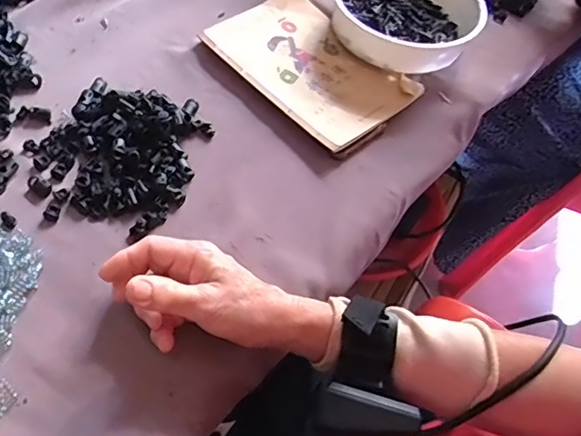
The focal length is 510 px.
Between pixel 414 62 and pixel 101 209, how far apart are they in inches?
14.02

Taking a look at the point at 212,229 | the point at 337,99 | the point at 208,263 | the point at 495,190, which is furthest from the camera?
the point at 495,190

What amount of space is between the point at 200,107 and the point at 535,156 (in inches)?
22.20

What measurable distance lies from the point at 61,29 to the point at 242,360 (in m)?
0.414

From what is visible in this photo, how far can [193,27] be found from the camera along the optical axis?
0.570m

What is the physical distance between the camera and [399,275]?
676 millimetres

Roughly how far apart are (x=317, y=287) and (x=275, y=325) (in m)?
0.088

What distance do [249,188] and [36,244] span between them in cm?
18.9

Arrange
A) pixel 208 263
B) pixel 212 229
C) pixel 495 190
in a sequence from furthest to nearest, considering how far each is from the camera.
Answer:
pixel 495 190
pixel 212 229
pixel 208 263

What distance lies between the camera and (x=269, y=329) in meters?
0.347

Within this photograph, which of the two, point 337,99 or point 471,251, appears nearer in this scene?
point 337,99

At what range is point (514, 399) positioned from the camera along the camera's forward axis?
0.357 meters

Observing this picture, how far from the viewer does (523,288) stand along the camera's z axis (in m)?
1.220

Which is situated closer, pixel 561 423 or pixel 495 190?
pixel 561 423

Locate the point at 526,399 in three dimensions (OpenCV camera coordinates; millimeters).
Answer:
(151, 116, 355)

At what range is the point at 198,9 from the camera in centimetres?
58.6

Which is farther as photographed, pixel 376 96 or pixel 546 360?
pixel 376 96

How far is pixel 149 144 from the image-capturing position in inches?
17.77

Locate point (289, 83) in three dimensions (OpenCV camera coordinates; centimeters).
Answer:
(-0.3, -14.3, 53.1)

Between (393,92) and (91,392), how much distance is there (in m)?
0.403

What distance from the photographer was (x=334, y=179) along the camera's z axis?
487 mm

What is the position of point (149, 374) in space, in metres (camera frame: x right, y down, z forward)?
(-0.102, 0.112, 0.363)

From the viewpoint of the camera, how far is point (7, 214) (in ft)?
1.305
